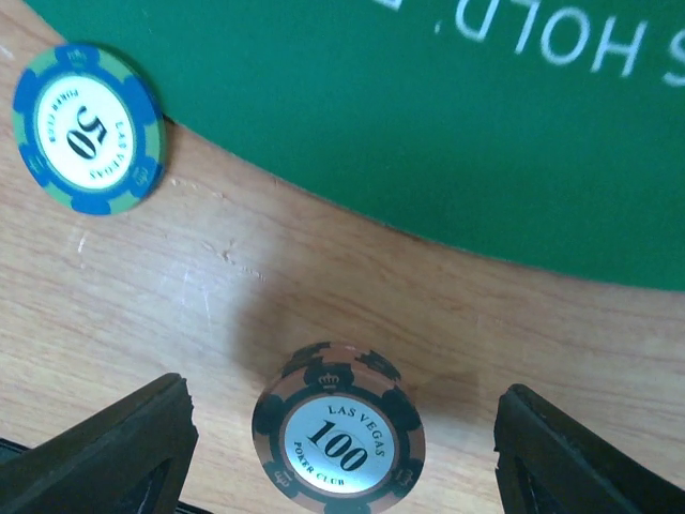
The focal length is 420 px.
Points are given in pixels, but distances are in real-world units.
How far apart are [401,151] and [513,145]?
2.4 cm

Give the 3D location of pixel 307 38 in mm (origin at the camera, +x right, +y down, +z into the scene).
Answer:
(-8, -48, 92)

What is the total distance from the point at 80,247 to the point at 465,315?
0.103 m

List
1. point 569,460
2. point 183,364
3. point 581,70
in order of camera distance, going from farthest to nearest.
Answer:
point 183,364 → point 581,70 → point 569,460

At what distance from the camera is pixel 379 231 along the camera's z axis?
0.101 m

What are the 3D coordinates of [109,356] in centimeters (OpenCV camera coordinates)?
(-6.6, 2.8, 11.8)

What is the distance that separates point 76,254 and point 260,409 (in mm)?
66

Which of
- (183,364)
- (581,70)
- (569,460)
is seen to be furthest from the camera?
(183,364)

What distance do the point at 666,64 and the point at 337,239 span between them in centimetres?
7.8

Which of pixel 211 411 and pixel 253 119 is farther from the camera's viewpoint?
pixel 211 411

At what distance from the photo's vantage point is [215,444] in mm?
120

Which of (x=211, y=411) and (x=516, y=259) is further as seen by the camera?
(x=211, y=411)

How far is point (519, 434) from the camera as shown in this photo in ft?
0.269

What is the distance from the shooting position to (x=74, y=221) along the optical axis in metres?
0.111

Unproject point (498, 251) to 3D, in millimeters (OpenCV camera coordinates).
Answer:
(36, -1, 97)

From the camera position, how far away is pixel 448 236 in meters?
0.098

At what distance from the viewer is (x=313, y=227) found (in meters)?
0.103

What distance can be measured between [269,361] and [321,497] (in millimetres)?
35

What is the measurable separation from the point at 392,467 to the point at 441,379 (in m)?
0.025

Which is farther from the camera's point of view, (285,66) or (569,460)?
(285,66)

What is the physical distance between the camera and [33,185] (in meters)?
0.110

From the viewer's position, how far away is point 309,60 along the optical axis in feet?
0.304

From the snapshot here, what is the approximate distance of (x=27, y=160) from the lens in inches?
4.12
